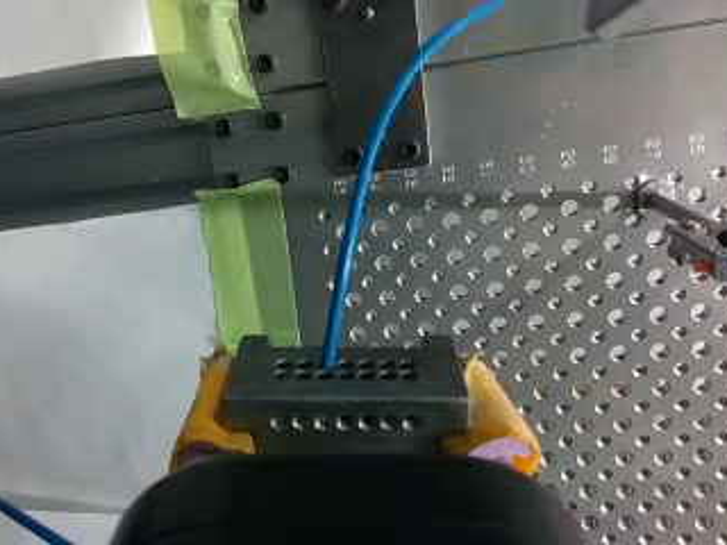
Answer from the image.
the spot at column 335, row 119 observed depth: 37 cm
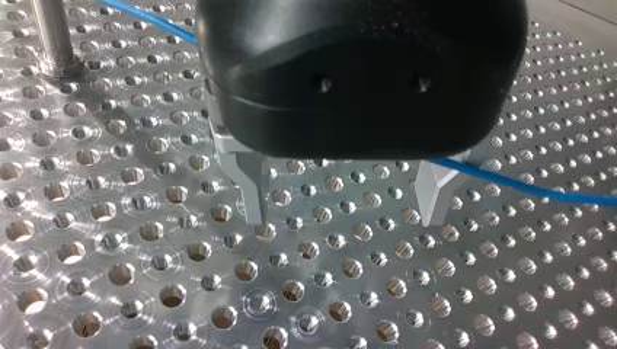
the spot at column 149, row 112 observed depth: 21 cm
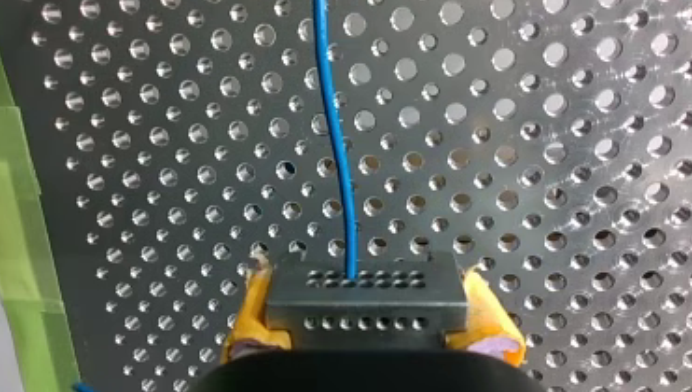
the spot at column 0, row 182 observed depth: 30 cm
